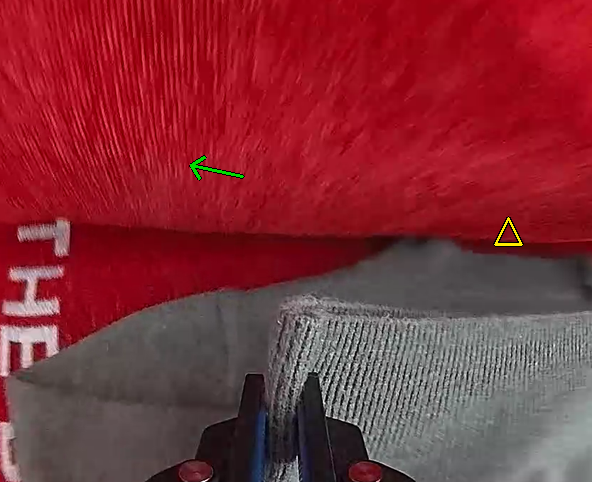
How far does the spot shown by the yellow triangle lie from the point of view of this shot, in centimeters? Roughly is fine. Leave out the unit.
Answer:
21
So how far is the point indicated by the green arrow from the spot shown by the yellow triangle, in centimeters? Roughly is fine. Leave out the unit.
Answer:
16
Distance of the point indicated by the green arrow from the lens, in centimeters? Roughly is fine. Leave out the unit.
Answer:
14
